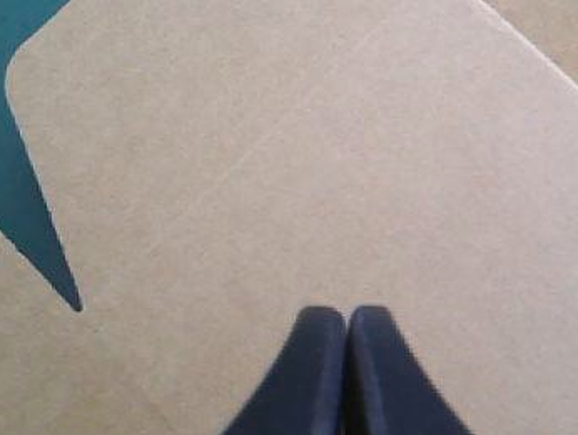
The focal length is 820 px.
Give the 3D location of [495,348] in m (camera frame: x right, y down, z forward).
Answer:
(0.071, 0.045, 0.285)

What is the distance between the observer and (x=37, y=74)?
1.120ft

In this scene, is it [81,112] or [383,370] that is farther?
[81,112]

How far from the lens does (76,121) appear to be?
0.333 metres

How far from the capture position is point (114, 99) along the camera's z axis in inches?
13.04

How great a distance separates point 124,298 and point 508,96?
0.161 meters

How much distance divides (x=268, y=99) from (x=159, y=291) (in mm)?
83

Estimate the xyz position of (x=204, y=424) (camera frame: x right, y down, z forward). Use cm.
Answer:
(-2.9, 7.2, 30.2)

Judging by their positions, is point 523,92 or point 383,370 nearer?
point 383,370

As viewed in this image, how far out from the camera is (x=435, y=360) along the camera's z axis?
0.948 feet

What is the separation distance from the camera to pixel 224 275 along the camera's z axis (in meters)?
0.309

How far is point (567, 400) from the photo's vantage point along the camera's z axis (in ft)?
0.911

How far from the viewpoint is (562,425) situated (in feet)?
0.908

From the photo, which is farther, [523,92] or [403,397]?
[523,92]

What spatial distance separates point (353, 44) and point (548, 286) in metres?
0.116

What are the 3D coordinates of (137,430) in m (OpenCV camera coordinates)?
(-0.054, 0.077, 0.312)

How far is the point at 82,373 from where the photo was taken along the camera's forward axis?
12.56 inches

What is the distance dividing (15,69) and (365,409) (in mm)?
291

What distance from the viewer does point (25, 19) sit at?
0.405 metres

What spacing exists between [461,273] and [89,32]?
17.9cm

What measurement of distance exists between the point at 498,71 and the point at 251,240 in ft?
0.366
